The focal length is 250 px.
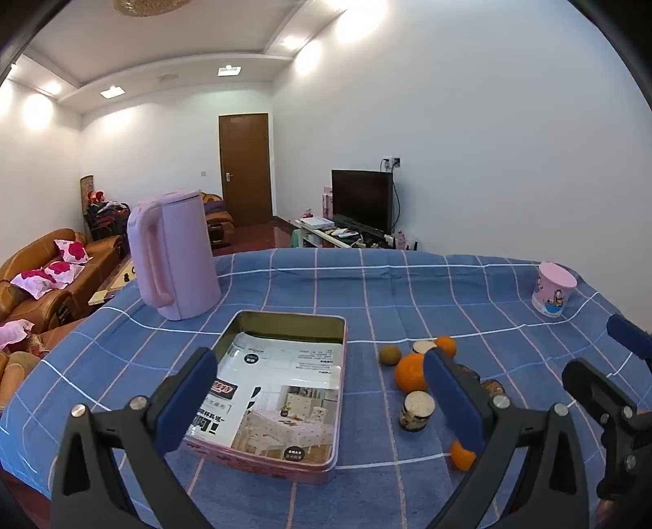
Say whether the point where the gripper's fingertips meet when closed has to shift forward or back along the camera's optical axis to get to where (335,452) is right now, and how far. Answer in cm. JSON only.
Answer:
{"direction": "forward", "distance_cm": 2.5}

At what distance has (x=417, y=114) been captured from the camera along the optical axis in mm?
1296

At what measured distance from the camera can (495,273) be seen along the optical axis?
1.430 ft

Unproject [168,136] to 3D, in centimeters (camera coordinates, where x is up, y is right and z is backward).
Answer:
(231.8, -247.4, -304.3)

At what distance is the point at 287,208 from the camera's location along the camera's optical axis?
3.84 meters

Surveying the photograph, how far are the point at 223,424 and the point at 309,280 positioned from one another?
1.009 ft

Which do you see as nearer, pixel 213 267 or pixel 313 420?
pixel 313 420

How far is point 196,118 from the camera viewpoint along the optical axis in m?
3.16

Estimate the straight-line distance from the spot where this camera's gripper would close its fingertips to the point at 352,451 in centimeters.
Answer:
14.3

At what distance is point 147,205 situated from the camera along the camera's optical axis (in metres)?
0.29

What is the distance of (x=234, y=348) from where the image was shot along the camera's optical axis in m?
0.31

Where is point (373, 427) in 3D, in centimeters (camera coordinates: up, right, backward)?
(-15.0, 5.4, -21.2)

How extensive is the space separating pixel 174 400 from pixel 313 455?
176mm

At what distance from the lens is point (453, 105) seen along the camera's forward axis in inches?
40.63

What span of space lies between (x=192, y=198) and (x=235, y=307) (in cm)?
20.5

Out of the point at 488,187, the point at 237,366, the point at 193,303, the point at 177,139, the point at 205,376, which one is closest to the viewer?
the point at 205,376

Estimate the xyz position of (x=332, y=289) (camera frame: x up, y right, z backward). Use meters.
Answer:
(-0.020, 0.025, -0.457)

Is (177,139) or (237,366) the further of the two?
(177,139)

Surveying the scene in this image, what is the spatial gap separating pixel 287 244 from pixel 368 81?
7.433 feet

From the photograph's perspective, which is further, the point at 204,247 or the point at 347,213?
the point at 347,213

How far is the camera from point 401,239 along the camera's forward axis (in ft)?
5.18

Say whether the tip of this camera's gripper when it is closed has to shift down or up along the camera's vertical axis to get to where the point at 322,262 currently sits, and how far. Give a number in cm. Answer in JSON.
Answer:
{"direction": "up", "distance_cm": 6.5}

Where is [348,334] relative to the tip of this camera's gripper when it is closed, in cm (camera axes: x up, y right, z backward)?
(-4.7, 4.3, -22.3)

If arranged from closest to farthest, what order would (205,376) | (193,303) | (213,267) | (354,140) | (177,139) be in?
(205,376)
(193,303)
(213,267)
(354,140)
(177,139)

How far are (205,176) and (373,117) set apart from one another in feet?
10.07

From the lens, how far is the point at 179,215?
33.7cm

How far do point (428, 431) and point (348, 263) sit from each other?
0.34 metres
